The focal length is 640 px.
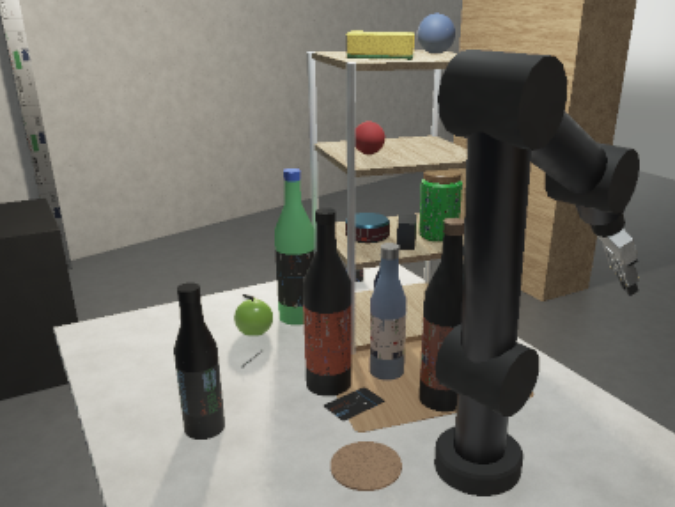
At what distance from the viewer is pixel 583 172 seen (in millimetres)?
801

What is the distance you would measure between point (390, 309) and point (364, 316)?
0.824ft

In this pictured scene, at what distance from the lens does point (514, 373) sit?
74.5cm

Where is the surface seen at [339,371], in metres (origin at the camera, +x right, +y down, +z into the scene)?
(0.003, 0.190, 1.011)

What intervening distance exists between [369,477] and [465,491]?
12.8cm

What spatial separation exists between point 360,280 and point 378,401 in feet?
1.584

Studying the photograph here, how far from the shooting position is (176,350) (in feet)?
2.914

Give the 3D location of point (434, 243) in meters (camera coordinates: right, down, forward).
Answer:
(0.182, -0.017, 1.180)

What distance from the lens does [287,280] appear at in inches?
48.34

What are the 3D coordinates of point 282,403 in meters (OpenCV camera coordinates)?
(-0.088, 0.240, 1.010)

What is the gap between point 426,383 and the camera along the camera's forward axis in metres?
0.976

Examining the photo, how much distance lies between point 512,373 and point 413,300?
0.591 meters

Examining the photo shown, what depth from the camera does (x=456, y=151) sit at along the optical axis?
116.2cm

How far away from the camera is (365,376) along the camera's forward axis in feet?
3.531

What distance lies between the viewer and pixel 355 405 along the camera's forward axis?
99.7 centimetres

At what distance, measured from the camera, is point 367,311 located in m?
1.284
